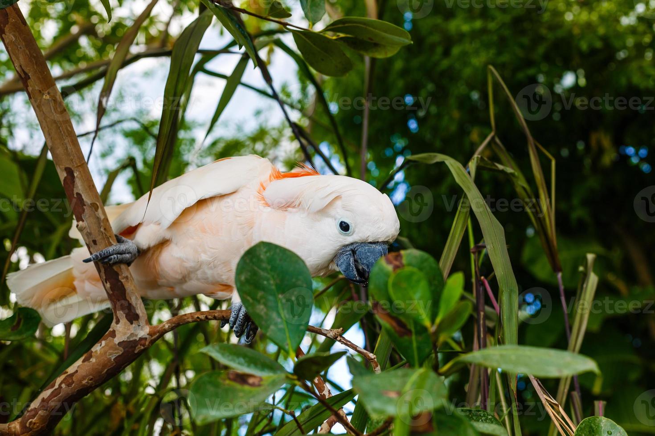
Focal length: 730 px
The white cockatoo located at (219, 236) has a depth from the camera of 84.0 centimetres.
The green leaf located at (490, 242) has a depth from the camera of 74.3 centimetres.
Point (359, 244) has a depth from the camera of 78.6 centimetres.
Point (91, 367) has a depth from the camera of 77.8 centimetres.
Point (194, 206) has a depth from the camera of 86.8 centimetres.
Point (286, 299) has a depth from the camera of 56.3 centimetres.
